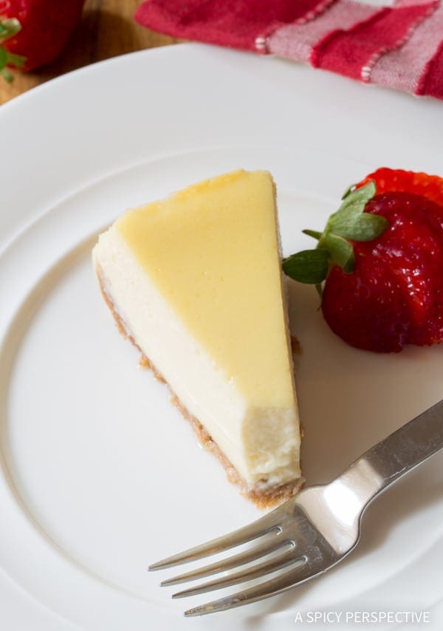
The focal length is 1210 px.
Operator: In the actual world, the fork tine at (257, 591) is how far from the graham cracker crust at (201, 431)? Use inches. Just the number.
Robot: 2.4
